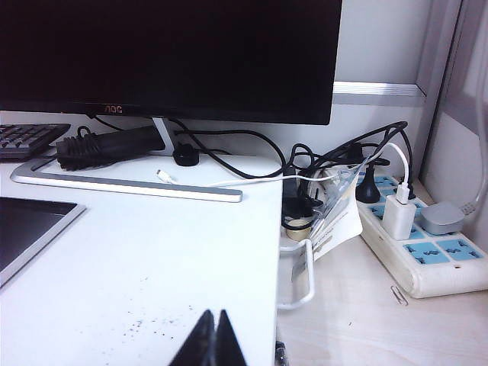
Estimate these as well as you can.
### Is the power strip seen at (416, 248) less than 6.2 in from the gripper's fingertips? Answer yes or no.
No.

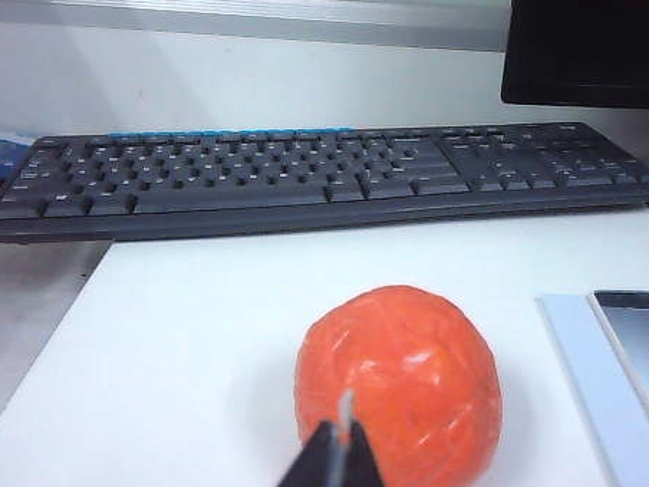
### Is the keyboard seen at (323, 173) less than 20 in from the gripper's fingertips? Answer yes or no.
Yes.

